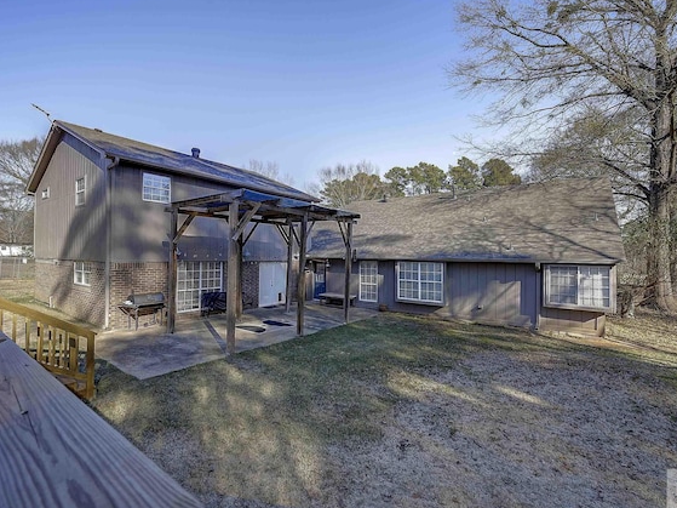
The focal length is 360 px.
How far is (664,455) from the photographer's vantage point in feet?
14.5

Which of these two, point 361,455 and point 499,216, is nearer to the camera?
point 361,455

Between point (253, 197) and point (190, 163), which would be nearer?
point (253, 197)

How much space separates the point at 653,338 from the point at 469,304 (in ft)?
15.7

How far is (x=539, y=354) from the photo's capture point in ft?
28.0

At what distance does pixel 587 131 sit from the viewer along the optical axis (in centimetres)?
1382

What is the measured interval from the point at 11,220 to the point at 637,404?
147ft

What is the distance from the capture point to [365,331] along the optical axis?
10.3 metres

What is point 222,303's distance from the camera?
1227cm

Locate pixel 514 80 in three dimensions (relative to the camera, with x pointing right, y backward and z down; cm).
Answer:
(693, -1432, -685)

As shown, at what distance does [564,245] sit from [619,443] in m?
7.78

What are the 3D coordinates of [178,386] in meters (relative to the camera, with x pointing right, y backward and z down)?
(-2.69, -5.89, 2.21)

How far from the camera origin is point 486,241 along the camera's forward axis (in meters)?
12.6

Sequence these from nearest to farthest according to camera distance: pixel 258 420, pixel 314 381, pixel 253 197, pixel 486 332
pixel 258 420, pixel 314 381, pixel 253 197, pixel 486 332

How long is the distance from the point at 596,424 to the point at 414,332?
5.41 m

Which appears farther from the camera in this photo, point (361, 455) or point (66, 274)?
point (66, 274)

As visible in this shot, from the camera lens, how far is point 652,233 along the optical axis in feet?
43.8

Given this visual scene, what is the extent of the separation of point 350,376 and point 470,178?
107 feet

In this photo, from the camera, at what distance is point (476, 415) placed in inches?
208

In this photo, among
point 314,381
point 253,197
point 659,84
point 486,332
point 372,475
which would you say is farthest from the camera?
point 659,84

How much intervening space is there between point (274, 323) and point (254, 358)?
3.61 metres

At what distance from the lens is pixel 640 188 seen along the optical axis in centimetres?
1501

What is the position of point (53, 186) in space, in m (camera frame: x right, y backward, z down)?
(-10.66, -12.96, -2.53)
